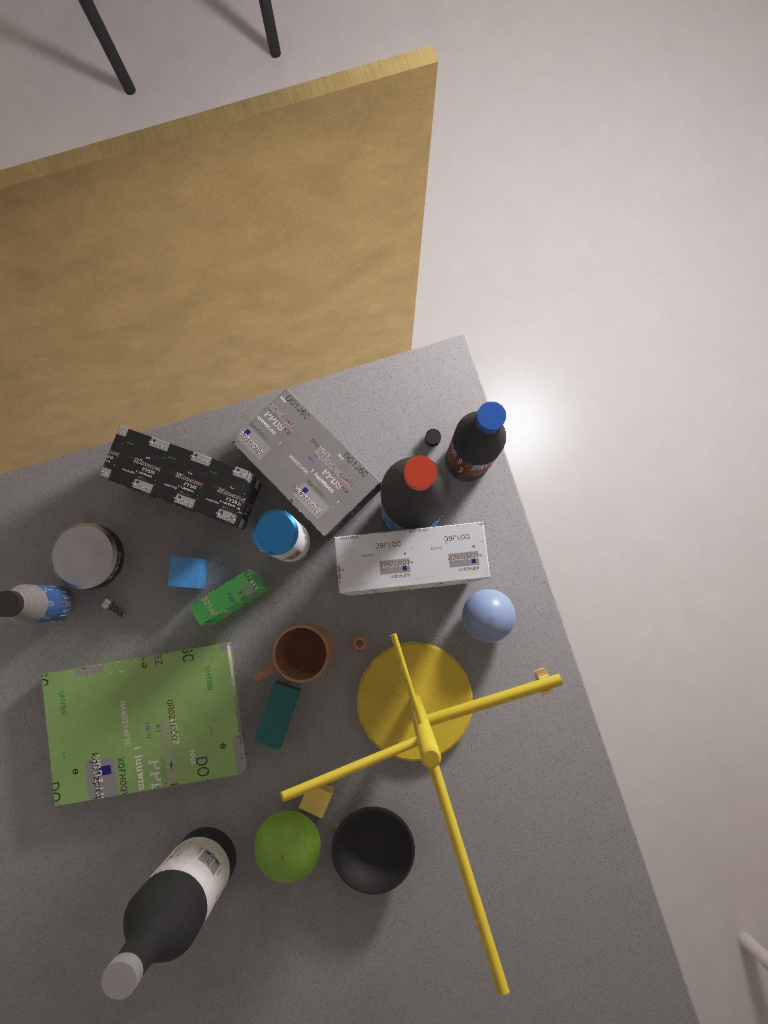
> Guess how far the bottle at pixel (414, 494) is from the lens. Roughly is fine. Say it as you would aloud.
Seventy-two centimetres
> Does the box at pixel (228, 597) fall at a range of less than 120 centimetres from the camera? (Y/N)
Y
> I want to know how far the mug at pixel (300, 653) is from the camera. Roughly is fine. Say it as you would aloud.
Ninety-five centimetres
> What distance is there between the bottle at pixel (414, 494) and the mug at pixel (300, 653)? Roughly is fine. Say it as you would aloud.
Thirty-three centimetres
